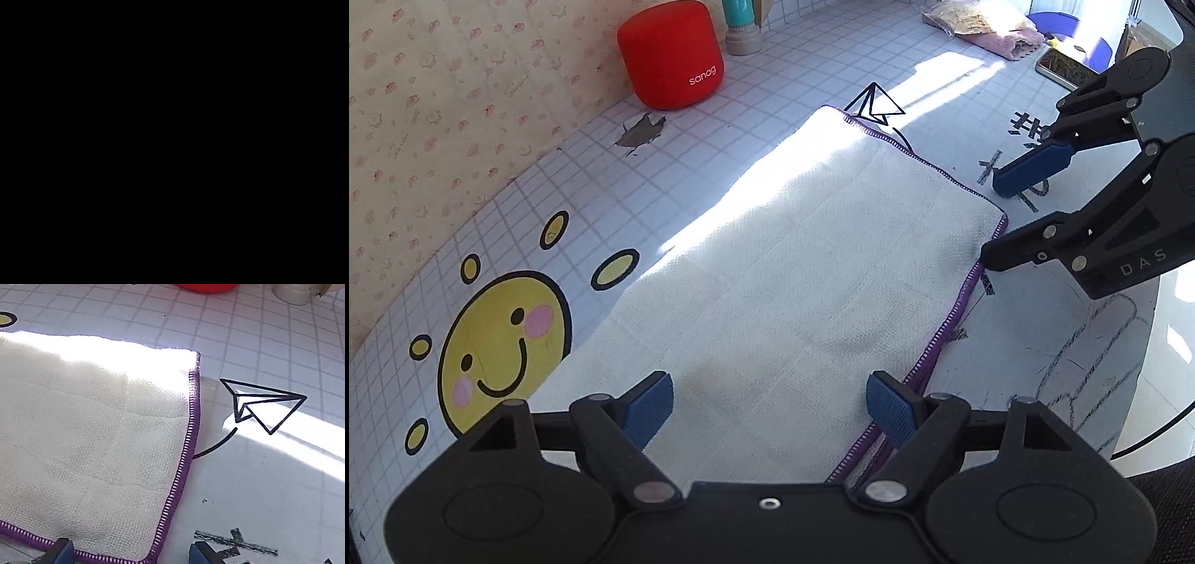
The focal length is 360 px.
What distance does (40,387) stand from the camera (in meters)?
0.21

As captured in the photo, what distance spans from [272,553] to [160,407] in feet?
0.34

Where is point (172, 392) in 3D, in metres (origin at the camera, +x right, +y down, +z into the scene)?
(0.000, -0.019, 0.220)

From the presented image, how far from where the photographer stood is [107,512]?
17.3 centimetres

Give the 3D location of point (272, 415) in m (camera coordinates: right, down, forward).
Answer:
(0.064, -0.007, 0.227)

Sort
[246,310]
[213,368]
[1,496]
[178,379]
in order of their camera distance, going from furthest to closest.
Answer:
[246,310], [213,368], [178,379], [1,496]

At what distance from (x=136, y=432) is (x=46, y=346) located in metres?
0.09

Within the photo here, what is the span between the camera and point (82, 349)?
0.24 m

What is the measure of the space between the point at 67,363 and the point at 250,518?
5.76 inches

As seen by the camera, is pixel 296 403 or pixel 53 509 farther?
pixel 296 403

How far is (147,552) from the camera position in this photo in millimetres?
161

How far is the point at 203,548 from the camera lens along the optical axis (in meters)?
0.12

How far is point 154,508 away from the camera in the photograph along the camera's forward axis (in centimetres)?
17.7

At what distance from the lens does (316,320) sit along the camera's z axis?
0.31 m

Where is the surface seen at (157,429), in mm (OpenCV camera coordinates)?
(-9, 3, 206)

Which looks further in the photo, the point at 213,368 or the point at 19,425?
the point at 213,368

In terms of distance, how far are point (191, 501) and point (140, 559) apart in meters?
0.04

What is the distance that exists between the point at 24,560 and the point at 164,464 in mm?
87

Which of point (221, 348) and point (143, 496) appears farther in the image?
point (221, 348)

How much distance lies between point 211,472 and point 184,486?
0.70 inches

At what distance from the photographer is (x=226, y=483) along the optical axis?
0.631ft

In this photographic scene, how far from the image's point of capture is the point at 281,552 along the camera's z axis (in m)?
0.17

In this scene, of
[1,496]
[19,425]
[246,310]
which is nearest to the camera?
[1,496]
